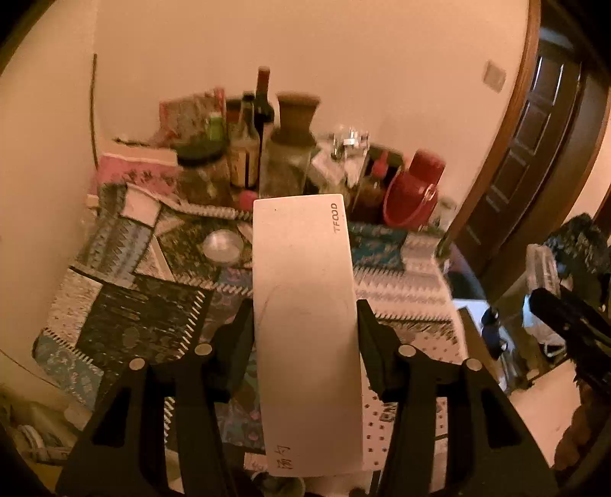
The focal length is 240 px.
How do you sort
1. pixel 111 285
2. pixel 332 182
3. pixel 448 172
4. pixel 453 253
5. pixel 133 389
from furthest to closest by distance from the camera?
pixel 453 253 → pixel 448 172 → pixel 332 182 → pixel 111 285 → pixel 133 389

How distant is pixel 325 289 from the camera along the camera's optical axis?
0.359 feet

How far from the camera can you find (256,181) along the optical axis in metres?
0.542

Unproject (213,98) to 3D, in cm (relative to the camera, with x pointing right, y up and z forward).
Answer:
(-27.5, 43.9, 55.7)

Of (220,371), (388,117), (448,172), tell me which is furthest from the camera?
(448,172)

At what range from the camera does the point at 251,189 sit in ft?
1.783

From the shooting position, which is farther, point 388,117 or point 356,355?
point 388,117

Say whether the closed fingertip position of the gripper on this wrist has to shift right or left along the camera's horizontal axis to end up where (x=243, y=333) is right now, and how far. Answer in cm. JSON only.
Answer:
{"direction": "left", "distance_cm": 2.6}

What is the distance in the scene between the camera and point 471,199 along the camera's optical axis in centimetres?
75.9

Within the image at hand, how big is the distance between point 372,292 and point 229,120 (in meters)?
0.511

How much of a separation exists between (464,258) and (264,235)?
2.007m

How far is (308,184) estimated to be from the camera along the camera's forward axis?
0.530 meters

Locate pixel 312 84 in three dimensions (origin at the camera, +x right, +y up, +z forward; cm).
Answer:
(2.0, 45.2, 54.3)

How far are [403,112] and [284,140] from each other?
429 mm

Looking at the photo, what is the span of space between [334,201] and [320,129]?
2.005ft

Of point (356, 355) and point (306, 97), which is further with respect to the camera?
point (306, 97)

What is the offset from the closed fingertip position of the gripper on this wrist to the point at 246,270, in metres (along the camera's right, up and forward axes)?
(-0.098, -0.006, 0.250)

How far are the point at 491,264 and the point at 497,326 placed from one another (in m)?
0.467

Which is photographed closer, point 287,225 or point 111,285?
point 287,225

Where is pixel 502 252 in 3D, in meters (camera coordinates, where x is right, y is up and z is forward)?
(1.405, -0.042, 1.236)

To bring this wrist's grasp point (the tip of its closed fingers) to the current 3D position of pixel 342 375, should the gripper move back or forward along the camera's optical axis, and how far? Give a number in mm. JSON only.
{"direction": "back", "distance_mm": 34}

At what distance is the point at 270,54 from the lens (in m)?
0.478

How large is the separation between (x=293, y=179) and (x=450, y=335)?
416mm

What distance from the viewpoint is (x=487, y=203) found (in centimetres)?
135.2

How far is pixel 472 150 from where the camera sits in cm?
62.2

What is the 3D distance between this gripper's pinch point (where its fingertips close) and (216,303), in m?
0.246

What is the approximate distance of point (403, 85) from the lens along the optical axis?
20.29 inches
